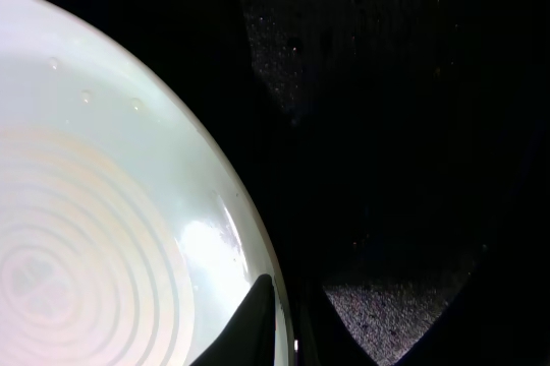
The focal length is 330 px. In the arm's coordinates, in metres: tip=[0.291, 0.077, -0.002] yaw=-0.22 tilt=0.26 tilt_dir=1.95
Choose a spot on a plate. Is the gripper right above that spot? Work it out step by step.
Plate: at (83, 224)
Going straight down, the gripper lands at: (281, 302)
Gap right in the image ≈ -0.069 m
Gap up in the image ≈ 0.016 m
Image right, in the arm's axes = (cos(yaw), sin(yaw)) = (cos(-0.22), sin(-0.22)) = (0.976, -0.218)
Image up, in the arm's axes = (-sin(yaw), cos(yaw)) = (0.218, 0.976)
Move = gap right × image right + gap up × image up = -0.069 × (0.976, -0.218) + 0.016 × (0.218, 0.976) = (-0.064, 0.031) m
Target = tip + move = (0.291, 0.077) + (-0.064, 0.031) = (0.227, 0.108) m
Length of the move = √((-0.064)² + 0.031²) = 0.071 m
Lined up (within 0.02 m)? 0.071 ≥ 0.02, so no
